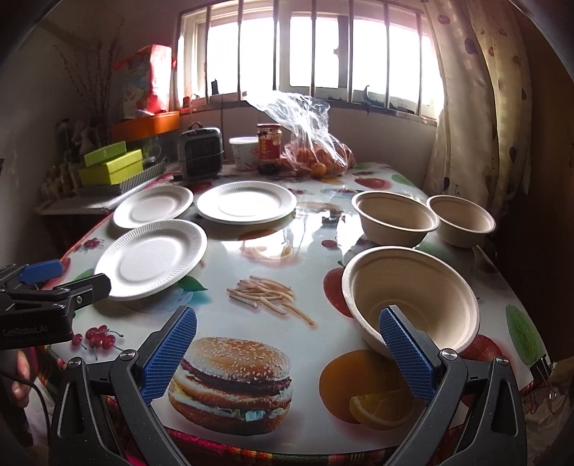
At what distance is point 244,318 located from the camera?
191 mm

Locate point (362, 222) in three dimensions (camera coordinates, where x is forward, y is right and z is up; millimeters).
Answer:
(277, 99, 28)

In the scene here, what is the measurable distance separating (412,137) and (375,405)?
2.825 feet

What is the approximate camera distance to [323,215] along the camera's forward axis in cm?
36.0

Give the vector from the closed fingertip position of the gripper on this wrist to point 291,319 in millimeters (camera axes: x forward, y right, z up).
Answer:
(62, 4, -32)

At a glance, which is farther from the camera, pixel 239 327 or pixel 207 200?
pixel 207 200

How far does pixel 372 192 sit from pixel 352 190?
158 mm

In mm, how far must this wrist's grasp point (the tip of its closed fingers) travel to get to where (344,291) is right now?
49

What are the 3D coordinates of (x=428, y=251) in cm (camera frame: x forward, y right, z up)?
(27.4, 20.7, -1.1)

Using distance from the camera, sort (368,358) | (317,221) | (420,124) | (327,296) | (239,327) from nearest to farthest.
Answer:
(368,358)
(239,327)
(327,296)
(317,221)
(420,124)

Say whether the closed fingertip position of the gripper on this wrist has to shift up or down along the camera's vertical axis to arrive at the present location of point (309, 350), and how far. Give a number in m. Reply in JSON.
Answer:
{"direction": "down", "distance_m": 0.050}

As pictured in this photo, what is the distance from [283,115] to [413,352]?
0.627 meters

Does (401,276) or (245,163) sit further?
(245,163)

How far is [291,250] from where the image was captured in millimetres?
279

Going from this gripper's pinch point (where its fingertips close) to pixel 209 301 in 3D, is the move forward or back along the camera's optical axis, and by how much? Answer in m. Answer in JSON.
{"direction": "forward", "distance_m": 0.076}

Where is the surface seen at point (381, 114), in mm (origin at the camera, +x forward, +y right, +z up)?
(650, 345, 469)

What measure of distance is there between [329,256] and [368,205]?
118 mm

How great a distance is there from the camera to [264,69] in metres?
0.634

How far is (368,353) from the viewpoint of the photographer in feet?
0.516

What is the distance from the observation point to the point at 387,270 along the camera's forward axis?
203 mm

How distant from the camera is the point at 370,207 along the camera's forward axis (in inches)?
12.66

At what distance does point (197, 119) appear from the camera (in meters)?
0.737

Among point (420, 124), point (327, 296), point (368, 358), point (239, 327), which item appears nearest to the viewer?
point (368, 358)

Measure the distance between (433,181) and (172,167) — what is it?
3.227 feet

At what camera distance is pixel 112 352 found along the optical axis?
140mm

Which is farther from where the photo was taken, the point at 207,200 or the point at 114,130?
the point at 114,130

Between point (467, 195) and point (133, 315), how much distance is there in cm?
75.1
